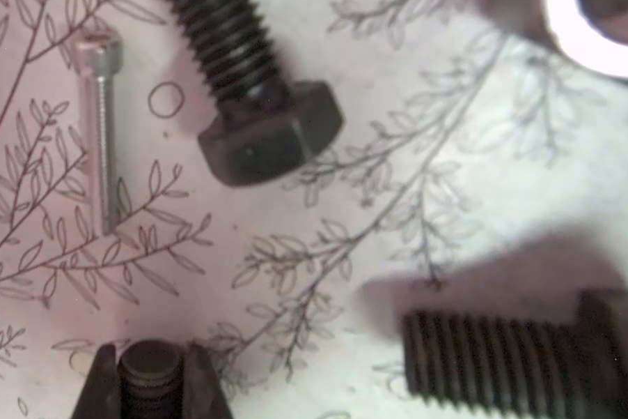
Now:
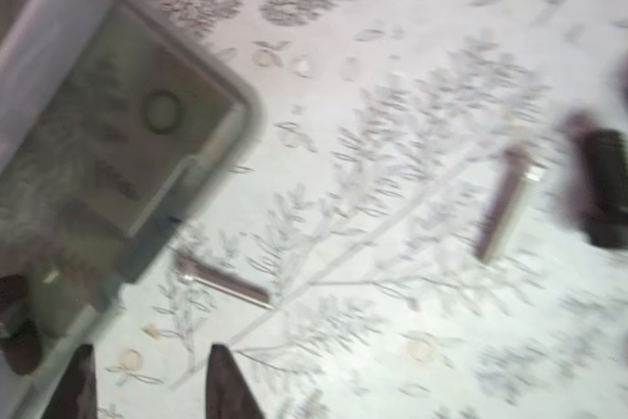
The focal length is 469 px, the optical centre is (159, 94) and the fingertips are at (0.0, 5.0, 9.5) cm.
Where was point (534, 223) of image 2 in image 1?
[160, 142]
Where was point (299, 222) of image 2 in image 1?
out of view
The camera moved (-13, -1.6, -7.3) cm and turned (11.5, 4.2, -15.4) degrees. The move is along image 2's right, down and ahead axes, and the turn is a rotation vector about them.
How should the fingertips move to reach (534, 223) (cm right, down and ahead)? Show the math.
In image 1: (160, 142)
Lens distortion: small
With the camera's turn undone = (160, 142) rotated by (-11.5, -4.2, 15.4) degrees = (99, 233)
Disparity in x = 99 − 534 = -435 px
Pixels from centre = 99 − 159 = -60 px
Depth = (focal length × move right − pixels from centre × move ahead) ÷ disparity = (469 × (-13) − (-60) × (-7.3)) ÷ (-435) = (-6097 − 438) ÷ (-435) = -6535 ÷ (-435) = 15.0 cm
Right of the camera ≈ 12.0 cm
Down from the camera ≈ 3.8 cm
Offset = (right, down, depth) − fingertips = (12.0, 3.8, 15.0) − (0.0, 5.0, 9.5) = (12.0, -1.2, 5.5) cm
If I closed now, would that point be between the fingertips? no
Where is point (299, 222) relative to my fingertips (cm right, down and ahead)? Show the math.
In image 1: out of view, so can't triangulate
Estimated depth ≈ 16.6 cm
Right of the camera ≈ 4.9 cm
Down from the camera ≈ 4.2 cm
Offset = (right, down, depth) − fingertips = (4.9, 4.2, 16.6) − (0.0, 5.0, 9.5) = (4.9, -0.8, 7.1) cm
If I closed now, would that point be between the fingertips? no
